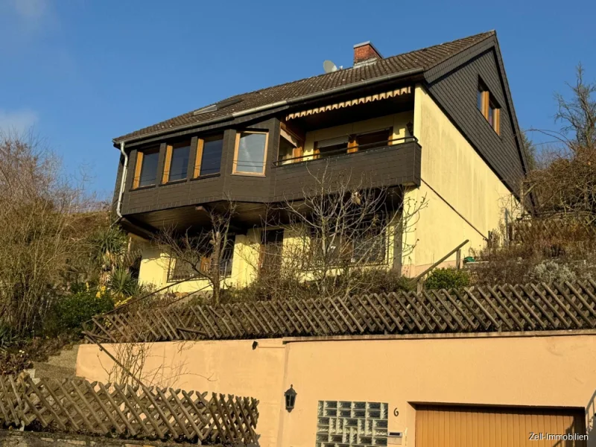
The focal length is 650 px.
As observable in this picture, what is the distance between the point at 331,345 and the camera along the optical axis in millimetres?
10156

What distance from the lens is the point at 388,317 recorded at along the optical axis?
9836 millimetres

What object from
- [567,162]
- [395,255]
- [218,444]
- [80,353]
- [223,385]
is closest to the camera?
[218,444]

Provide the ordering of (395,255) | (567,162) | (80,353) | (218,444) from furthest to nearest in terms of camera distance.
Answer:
(567,162), (395,255), (80,353), (218,444)

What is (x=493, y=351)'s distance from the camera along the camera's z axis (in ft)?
29.0

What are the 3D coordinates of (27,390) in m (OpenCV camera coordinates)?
(-3.48, 2.14, 8.36)

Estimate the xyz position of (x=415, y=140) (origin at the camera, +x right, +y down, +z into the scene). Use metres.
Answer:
(2.87, -2.03, 15.91)

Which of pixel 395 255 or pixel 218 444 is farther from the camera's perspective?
pixel 395 255

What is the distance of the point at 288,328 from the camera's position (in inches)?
420

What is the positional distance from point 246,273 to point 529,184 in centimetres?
1111

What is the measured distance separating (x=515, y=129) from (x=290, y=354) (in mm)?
16782

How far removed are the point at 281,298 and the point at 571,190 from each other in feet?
33.2

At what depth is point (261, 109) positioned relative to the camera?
18.0 m

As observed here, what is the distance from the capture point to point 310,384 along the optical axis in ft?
33.1

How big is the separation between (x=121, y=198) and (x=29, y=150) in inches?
330

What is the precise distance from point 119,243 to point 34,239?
4.73 metres

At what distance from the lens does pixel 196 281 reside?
1891 cm

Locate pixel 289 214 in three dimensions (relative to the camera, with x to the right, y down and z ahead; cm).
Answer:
(-23, -23, 1755)

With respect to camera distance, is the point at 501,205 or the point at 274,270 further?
the point at 501,205

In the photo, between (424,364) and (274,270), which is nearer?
(424,364)

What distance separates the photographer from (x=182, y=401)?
8.29 meters

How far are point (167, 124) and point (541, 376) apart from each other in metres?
15.4

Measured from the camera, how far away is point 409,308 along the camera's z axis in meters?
9.73
